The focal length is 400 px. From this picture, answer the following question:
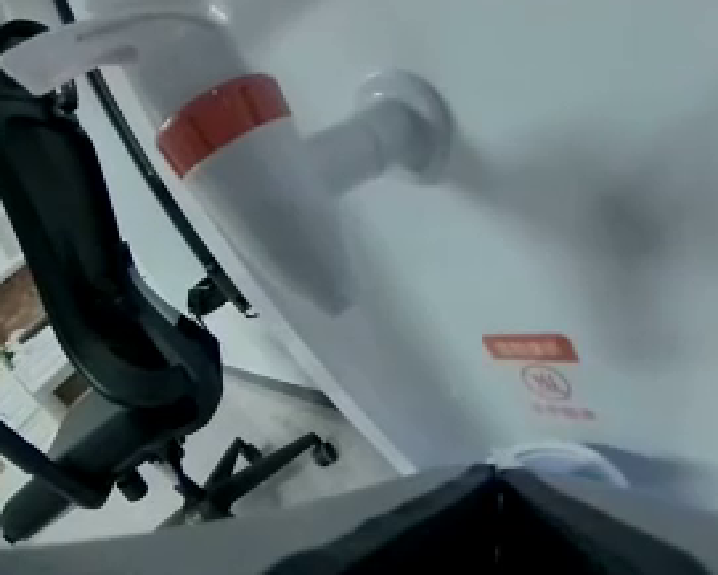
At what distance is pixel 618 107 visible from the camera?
5.6 centimetres

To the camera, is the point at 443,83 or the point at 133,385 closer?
the point at 443,83

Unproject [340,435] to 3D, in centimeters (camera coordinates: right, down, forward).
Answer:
(-6.8, 44.0, 119.4)

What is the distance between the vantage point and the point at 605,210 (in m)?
0.070

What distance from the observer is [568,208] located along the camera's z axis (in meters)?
0.076

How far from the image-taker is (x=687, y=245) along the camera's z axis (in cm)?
6.1

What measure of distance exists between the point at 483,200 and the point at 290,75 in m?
0.065

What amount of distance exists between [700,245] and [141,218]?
2332 mm

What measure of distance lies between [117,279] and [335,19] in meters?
0.878

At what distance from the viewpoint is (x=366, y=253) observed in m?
0.132

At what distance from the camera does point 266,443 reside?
55.04 inches

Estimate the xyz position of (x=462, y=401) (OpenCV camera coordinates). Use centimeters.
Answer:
(4.0, 4.7, 15.6)

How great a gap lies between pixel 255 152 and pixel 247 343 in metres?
1.623

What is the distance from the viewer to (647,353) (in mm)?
84

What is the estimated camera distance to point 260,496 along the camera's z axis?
111.5cm

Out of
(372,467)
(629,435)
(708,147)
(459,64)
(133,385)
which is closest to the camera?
(708,147)

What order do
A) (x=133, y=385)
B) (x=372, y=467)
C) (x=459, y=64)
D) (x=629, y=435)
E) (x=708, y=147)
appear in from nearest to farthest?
(x=708, y=147) → (x=459, y=64) → (x=629, y=435) → (x=133, y=385) → (x=372, y=467)

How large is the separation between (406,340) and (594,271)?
0.079m

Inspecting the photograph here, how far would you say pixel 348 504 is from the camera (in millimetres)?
82

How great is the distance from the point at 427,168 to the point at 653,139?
0.053 metres

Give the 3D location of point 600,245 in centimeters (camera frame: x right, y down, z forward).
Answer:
(5.2, -0.9, 7.6)

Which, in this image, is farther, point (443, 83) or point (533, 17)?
point (443, 83)
